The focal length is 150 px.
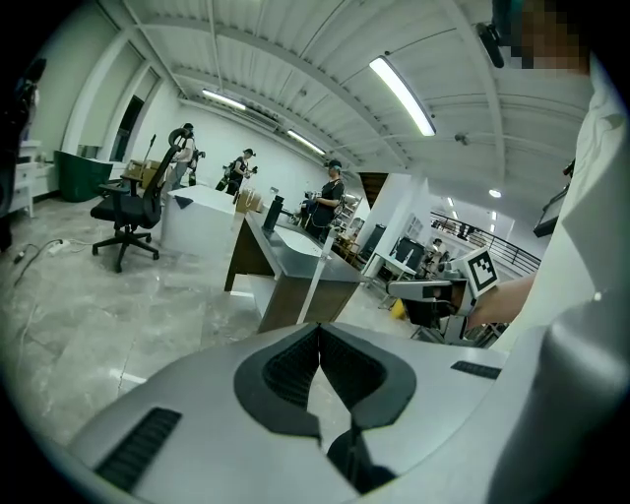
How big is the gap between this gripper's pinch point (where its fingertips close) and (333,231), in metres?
0.36

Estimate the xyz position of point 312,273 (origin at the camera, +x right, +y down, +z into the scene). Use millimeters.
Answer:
(-13, 76, 497)

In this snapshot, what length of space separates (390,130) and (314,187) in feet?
10.90

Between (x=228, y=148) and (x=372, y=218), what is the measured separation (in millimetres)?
4484

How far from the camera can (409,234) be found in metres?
4.01

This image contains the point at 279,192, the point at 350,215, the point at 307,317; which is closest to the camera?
the point at 307,317

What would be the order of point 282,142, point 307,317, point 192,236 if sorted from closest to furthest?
1. point 307,317
2. point 192,236
3. point 282,142

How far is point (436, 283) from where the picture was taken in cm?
19.6

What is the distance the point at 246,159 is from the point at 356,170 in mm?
3075

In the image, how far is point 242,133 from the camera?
11.282 ft

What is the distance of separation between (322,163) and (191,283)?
16.646 feet

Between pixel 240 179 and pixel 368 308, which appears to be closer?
pixel 368 308

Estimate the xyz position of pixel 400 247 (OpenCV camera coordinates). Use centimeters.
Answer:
(170.9, -6.5, 280.7)

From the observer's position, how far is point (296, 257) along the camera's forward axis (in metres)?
0.56

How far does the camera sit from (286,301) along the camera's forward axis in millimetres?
532

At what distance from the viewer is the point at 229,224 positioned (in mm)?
1425

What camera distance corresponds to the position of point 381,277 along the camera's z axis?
2.81m

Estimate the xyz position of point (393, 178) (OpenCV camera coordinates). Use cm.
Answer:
(189.4, -178.1, 322.8)

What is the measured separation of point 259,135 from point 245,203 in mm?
2177

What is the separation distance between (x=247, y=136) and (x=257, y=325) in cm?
495.1

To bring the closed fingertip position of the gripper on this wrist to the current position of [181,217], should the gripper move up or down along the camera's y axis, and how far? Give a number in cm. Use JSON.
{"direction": "up", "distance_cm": 38.2}

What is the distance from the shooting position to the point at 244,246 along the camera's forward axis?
108.3 cm

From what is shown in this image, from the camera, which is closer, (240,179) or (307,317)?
(307,317)

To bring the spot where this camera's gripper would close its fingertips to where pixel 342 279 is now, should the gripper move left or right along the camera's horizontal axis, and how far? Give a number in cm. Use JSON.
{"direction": "right", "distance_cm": 9.3}

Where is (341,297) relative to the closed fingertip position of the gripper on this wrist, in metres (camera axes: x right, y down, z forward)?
(0.119, 0.187, 0.627)

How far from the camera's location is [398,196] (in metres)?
3.23

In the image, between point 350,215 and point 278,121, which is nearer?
point 278,121
